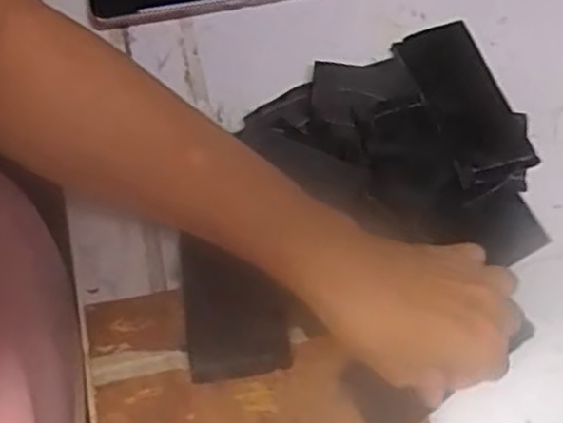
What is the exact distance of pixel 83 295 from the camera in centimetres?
42.0

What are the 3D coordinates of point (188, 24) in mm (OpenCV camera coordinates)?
(-61, -124, 480)

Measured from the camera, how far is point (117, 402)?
389 millimetres

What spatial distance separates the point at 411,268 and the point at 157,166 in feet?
0.41

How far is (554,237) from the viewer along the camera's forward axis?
428 millimetres

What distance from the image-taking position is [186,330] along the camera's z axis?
0.40 metres

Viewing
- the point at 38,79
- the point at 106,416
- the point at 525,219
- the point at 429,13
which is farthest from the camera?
the point at 429,13

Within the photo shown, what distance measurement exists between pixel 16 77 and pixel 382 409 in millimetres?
247

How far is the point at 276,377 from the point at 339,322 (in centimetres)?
8.9

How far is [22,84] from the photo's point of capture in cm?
31.5

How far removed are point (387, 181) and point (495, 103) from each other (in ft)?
0.31

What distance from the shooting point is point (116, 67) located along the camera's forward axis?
1.071 feet

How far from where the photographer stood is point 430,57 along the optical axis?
0.47 metres

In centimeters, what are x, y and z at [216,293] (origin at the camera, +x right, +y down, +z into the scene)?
(-3.7, 4.7, 40.8)

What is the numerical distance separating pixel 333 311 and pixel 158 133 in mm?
112

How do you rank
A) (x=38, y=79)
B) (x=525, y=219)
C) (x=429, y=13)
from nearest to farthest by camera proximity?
1. (x=38, y=79)
2. (x=525, y=219)
3. (x=429, y=13)

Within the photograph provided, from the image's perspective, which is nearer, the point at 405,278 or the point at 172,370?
the point at 405,278

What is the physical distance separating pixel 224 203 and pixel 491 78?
227 millimetres

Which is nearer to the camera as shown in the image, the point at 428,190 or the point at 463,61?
the point at 428,190

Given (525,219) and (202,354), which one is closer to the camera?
(202,354)

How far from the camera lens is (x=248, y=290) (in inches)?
15.87

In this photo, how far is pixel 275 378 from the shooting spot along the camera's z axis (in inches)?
15.38

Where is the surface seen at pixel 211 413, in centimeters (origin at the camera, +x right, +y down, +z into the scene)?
(-3.8, 11.1, 38.6)
